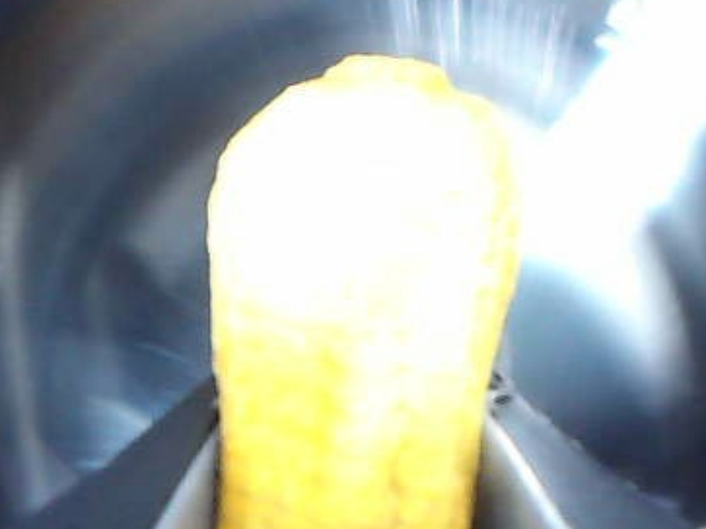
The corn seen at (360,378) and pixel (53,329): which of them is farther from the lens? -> That's pixel (53,329).
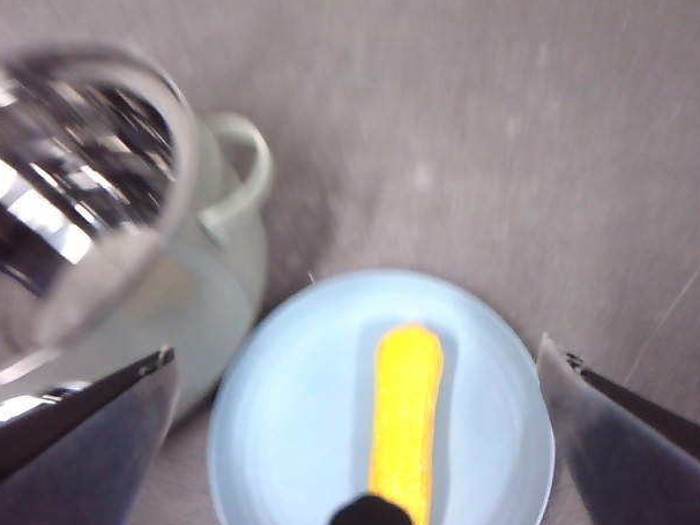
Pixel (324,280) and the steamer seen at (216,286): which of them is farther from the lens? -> That's pixel (324,280).
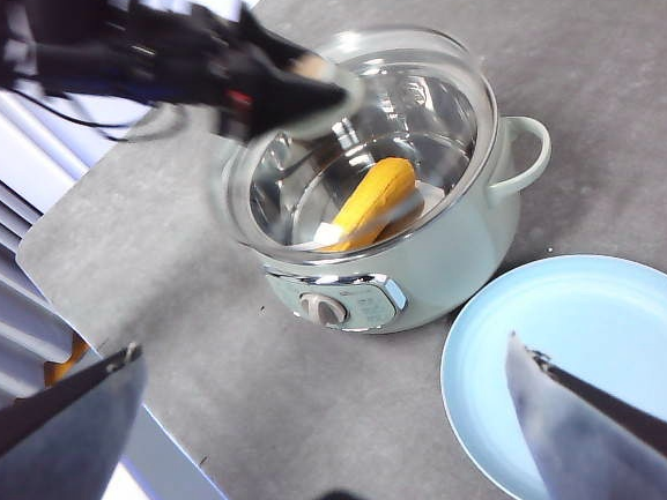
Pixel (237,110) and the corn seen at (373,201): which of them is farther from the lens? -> That's the corn seen at (373,201).
